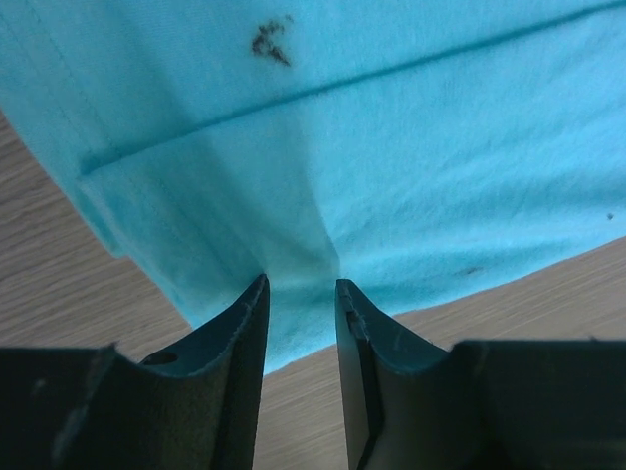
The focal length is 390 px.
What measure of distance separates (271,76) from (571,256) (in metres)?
0.157

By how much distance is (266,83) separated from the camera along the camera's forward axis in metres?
0.111

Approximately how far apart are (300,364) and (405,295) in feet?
0.211

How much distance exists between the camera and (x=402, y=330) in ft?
0.305

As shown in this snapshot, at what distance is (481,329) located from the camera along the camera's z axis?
21.2 cm

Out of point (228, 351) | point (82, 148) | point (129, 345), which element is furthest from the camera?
point (129, 345)

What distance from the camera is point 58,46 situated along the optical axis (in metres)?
0.096

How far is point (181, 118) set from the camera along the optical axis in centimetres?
11.2

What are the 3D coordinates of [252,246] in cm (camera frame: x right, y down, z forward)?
(-2.2, 0.4, 14.0)

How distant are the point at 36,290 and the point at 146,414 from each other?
0.116m

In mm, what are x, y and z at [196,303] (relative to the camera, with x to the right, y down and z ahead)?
(-44, 26, 147)

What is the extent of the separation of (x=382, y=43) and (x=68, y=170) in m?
0.098

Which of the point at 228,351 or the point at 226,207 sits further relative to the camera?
the point at 226,207

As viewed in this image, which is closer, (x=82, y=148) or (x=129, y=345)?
(x=82, y=148)

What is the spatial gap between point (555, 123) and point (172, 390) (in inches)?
5.87

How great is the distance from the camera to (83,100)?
0.104 m

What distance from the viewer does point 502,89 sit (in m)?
0.125

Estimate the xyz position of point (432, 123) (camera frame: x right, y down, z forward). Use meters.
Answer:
(0.039, -0.036, 0.126)

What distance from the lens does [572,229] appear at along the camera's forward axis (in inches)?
6.59

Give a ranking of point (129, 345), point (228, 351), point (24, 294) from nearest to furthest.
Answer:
point (228, 351) → point (24, 294) → point (129, 345)

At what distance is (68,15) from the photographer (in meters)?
0.092

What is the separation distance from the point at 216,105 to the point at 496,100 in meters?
0.089
